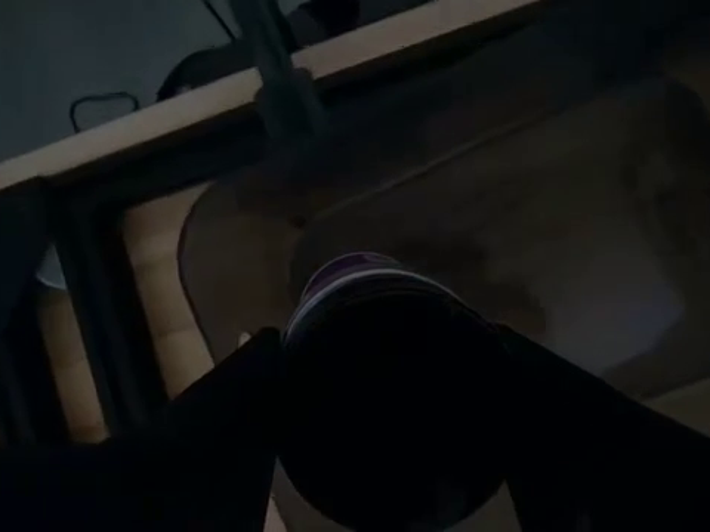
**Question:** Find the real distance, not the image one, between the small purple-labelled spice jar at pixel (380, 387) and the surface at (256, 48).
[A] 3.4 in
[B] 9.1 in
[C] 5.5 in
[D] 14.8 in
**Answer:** [C]

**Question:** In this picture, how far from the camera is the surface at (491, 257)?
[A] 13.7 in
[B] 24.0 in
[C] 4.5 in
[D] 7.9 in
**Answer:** [D]

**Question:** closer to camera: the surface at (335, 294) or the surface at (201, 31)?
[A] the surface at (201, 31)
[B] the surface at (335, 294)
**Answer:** [B]

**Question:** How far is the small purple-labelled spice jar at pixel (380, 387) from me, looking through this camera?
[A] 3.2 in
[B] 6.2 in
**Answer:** [A]

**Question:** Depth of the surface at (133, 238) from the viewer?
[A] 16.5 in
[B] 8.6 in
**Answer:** [B]

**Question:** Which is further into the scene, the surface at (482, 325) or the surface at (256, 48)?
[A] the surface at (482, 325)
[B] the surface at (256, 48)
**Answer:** [B]

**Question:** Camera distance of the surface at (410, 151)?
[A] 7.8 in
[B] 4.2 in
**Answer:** [A]

